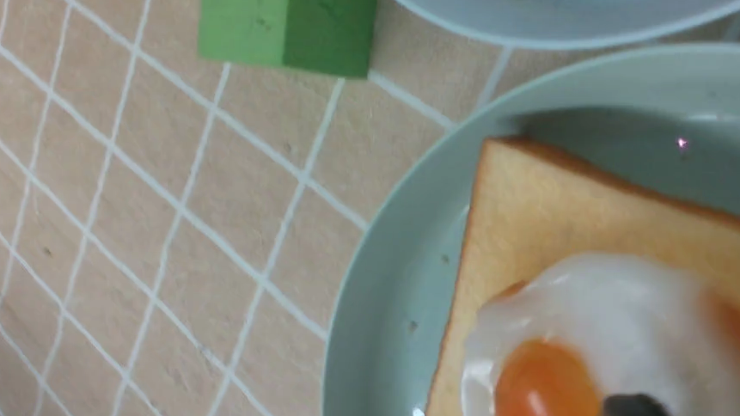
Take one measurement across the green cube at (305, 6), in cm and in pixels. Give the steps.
Real size ~ 4.7 cm
Edges: (202, 1), (374, 11)
Apparent size = sqrt((374 - 202)**2 + (11 - 1)**2) = 172 px
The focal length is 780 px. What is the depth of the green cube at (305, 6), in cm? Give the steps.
Depth = focal length * real size / apparent size = 780 * 4.7 / 172 = 21.3 cm
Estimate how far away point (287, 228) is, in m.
0.251
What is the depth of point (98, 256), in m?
0.318
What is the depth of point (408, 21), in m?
0.216
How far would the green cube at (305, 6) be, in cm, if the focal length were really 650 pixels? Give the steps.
Depth = focal length * real size / apparent size = 650 * 4.7 / 172 = 17.8 cm
